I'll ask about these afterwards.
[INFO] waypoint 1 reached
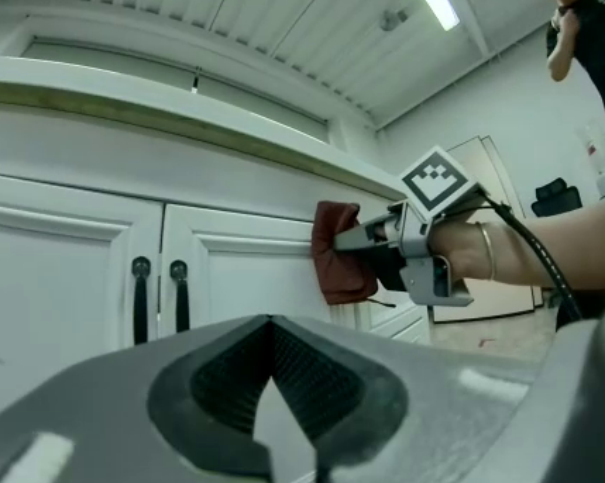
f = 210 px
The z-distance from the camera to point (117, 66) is 1010 millimetres.
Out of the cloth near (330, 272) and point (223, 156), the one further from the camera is the cloth near (330, 272).
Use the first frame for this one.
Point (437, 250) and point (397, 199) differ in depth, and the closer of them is point (437, 250).
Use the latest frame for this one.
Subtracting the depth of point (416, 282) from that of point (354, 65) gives 1746 millimetres.
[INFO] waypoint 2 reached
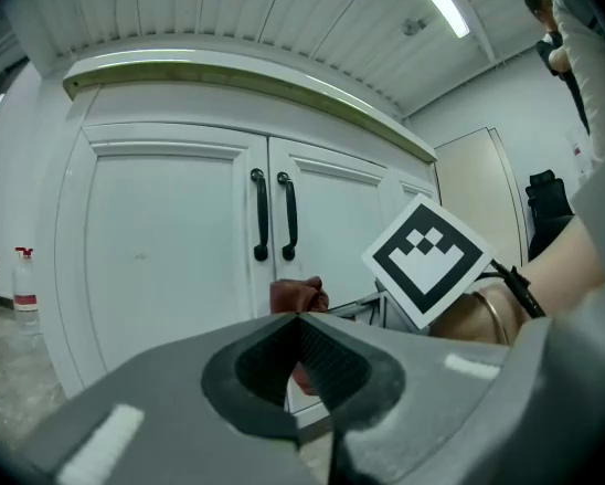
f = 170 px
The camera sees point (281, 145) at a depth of 232 millimetres.
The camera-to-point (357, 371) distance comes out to 61 millimetres.
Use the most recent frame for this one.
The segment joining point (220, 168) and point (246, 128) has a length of 77 millimetres.
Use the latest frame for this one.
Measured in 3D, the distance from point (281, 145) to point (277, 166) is 40 millimetres.
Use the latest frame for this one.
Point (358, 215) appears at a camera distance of 298 millimetres.
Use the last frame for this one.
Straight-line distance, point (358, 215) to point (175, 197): 288 millimetres.
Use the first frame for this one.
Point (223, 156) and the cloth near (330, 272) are 222 millimetres apart.
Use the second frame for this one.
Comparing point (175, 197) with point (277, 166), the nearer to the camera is point (175, 197).
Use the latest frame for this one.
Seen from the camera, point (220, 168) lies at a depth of 194 millimetres.
